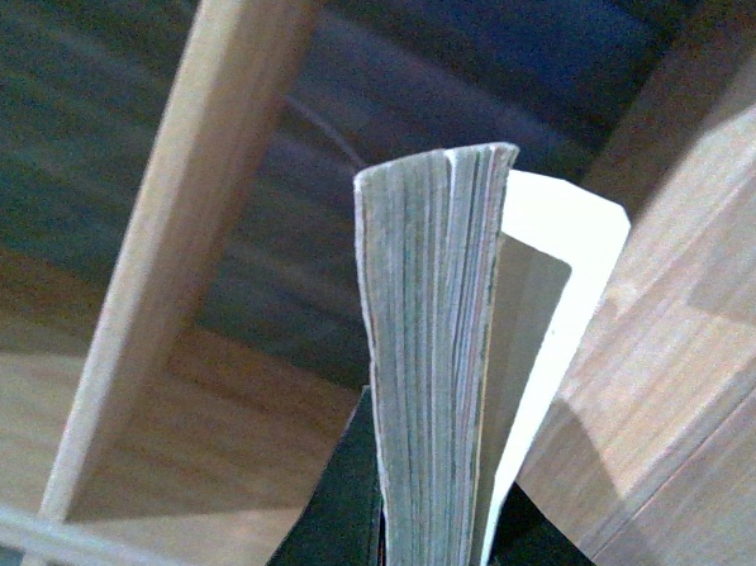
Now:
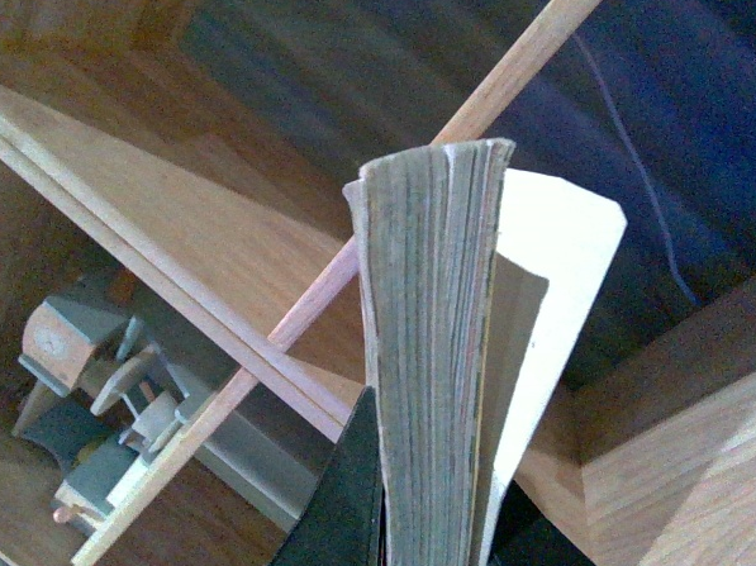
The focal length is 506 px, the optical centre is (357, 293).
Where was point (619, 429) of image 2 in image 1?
hidden
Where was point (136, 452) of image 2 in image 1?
out of view
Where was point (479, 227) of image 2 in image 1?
moved
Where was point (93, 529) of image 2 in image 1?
out of view
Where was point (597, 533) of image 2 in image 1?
hidden
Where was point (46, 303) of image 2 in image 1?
out of view
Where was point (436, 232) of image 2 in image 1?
moved
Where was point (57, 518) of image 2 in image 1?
out of view
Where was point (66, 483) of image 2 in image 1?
out of view
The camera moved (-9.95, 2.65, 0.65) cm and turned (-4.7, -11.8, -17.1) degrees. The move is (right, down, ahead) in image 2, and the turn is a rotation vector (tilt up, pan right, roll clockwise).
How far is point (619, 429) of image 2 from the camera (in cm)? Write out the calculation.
Match in image 1: hidden, so can't triangulate
Depth by eye ≈ 54.2 cm
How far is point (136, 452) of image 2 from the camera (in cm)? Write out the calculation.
Match in image 1: out of view, so can't triangulate
Depth by eye ≈ 73.8 cm
